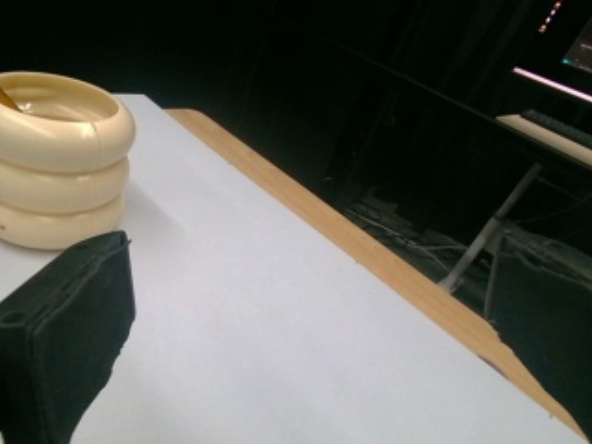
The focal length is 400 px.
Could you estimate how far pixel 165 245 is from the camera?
1.076ft

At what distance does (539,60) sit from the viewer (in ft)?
4.670

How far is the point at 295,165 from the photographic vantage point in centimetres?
166.6

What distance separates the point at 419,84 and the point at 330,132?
1.734 ft

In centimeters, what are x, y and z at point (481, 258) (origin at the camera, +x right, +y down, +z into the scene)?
(75.6, 14.7, 168.1)

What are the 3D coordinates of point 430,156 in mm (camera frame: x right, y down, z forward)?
(604, -297, 1854)

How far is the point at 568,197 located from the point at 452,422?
1500 millimetres

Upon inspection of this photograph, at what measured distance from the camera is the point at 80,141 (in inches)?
9.38

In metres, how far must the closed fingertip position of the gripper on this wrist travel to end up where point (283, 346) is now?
0.194

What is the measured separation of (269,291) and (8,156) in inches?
8.06

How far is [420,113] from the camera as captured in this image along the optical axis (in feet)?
6.122

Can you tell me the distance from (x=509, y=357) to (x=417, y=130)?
159.2cm

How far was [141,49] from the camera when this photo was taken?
114.8 cm

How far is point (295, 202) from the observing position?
51.2 cm

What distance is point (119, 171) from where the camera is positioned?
28.0 cm

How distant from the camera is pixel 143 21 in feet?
3.627

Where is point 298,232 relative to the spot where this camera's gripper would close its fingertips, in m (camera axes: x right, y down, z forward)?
(0.000, 0.002, 0.308)

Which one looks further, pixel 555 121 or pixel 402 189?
pixel 402 189

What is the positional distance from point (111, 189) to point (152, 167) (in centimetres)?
14.2

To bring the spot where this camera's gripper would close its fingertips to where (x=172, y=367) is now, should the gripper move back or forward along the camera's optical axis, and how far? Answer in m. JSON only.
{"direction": "forward", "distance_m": 0.128}

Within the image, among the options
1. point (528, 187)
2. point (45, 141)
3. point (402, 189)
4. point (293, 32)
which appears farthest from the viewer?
point (402, 189)

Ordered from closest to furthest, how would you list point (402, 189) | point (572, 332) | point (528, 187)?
point (572, 332), point (528, 187), point (402, 189)

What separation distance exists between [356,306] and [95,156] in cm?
24.1

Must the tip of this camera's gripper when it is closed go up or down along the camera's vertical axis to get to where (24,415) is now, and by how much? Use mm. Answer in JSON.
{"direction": "down", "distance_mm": 20}

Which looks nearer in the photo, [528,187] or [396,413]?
[396,413]

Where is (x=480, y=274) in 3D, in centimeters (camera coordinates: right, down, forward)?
(76.3, 22.0, 171.4)

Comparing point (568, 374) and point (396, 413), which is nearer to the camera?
point (568, 374)
